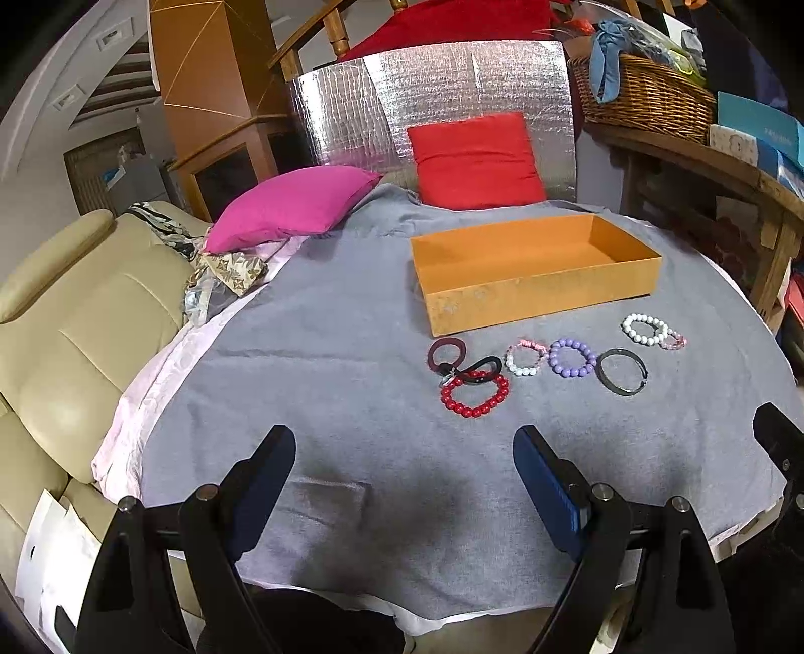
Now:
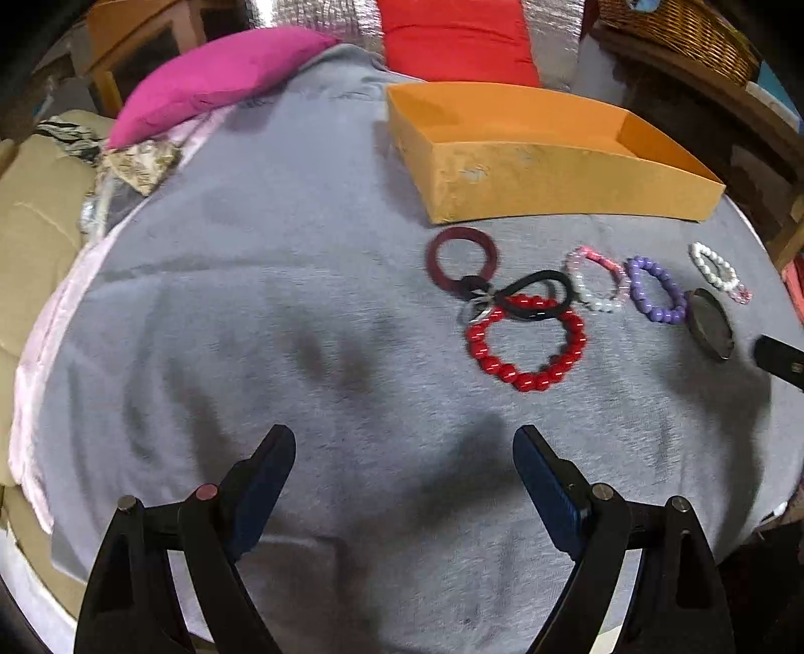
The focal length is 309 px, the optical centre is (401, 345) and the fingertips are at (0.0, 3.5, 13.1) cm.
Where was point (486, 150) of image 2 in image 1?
[455, 294]
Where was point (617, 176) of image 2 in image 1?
[551, 289]
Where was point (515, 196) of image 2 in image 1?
[477, 317]
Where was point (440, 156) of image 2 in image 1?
[431, 301]
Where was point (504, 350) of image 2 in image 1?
[460, 398]
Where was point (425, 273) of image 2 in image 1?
[426, 364]
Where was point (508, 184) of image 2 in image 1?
[472, 311]
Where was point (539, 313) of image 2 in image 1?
[482, 379]
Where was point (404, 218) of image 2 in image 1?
[420, 333]
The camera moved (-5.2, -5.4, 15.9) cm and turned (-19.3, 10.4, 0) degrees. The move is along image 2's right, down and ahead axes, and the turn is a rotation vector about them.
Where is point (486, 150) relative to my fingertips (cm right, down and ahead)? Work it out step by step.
Same point in image 1: (455, 294)
Lens distortion: too large to triangulate
Depth by eye ≈ 15.7 cm
Right of the camera ≈ 5.2 cm
Down from the camera ≈ -11.9 cm
Offset = (right, down, depth) − fingertips = (5.2, -11.9, 15.7) − (0.0, 3.5, 13.1) = (5.2, -15.4, 2.6) cm
Is that point where the fingertips would close? no
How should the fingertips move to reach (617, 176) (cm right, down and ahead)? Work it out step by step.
Same point in image 1: (551, 289)
Lens distortion: too large to triangulate
Depth by eye ≈ 16.6 cm
Right of the camera ≈ 16.4 cm
Down from the camera ≈ -12.9 cm
Offset = (right, down, depth) − fingertips = (16.4, -12.9, 16.6) − (0.0, 3.5, 13.1) = (16.4, -16.4, 3.5) cm
Is that point where the fingertips would close? no
